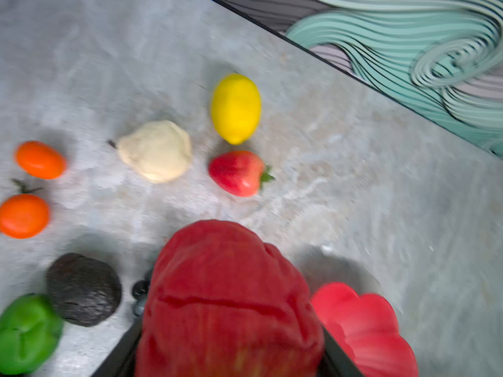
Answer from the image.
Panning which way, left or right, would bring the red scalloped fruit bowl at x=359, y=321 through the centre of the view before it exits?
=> Right
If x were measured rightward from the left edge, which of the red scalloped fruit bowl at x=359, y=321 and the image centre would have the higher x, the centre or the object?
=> The object
